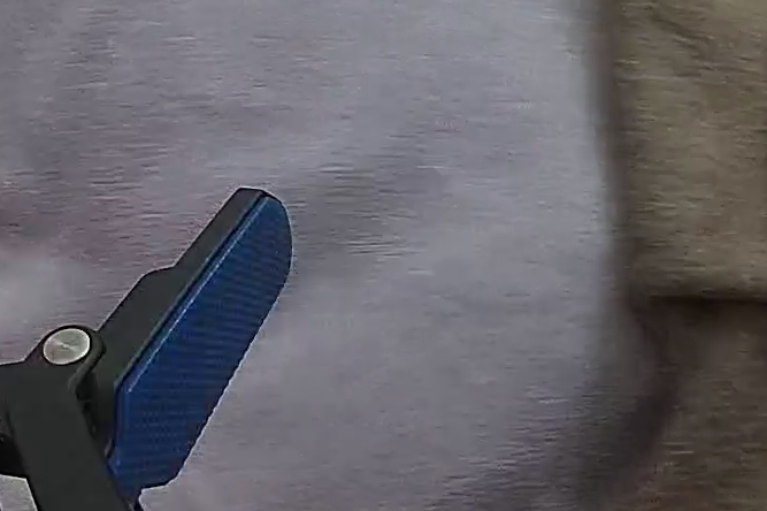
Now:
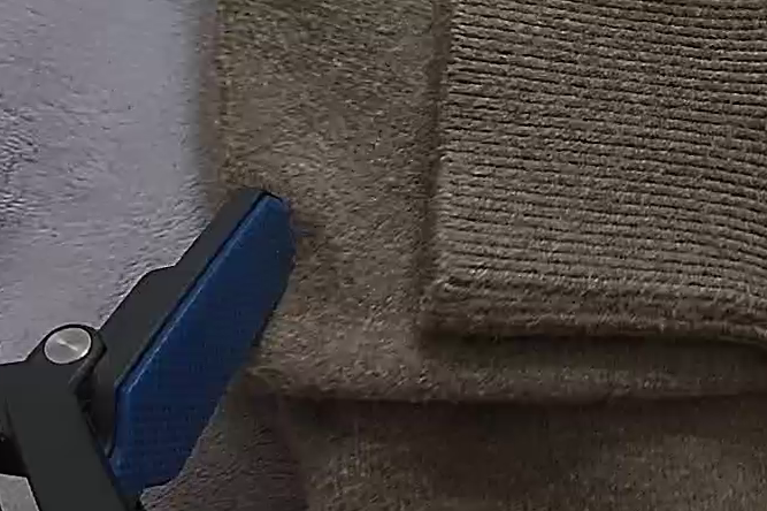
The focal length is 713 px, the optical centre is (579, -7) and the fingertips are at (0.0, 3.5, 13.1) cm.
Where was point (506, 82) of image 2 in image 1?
out of view
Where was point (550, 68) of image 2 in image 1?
out of view
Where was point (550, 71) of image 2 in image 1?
out of view
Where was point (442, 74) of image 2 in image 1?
out of view
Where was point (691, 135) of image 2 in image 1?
out of view
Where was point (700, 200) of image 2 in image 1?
out of view
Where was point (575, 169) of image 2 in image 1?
out of view
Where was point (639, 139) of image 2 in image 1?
out of view
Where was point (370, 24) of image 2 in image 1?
[734, 51]
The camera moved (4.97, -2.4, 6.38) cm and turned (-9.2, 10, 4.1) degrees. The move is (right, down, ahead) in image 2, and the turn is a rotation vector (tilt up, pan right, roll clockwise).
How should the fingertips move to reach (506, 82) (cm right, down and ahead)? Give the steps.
Same point in image 1: out of view, so can't triangulate
Depth ≈ 13.9 cm
Right of the camera = (x - centre x) · depth / focal length = (506 - 579) · 13.9 / 713 = -1.4 cm
Down from the camera = (y - centre y) · depth / focal length = (82 - (-7)) · 13.9 / 713 = 1.7 cm
From the fingertips = (right, down, depth) - fingertips = (-1.4, 1.7, 13.9) - (0.0, 3.5, 13.1) = (-1.4, -1.8, 0.8) cm
Between the fingers? maybe
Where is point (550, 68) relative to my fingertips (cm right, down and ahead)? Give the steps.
Same point in image 1: out of view, so can't triangulate
Depth ≈ 14.3 cm
Right of the camera = (x - centre x) · depth / focal length = (550 - 579) · 14.3 / 713 = -0.6 cm
Down from the camera = (y - centre y) · depth / focal length = (68 - (-7)) · 14.3 / 713 = 1.5 cm
From the fingertips = (right, down, depth) - fingertips = (-0.6, 1.5, 14.3) - (0.0, 3.5, 13.1) = (-0.6, -2.0, 1.2) cm
Between the fingers? no
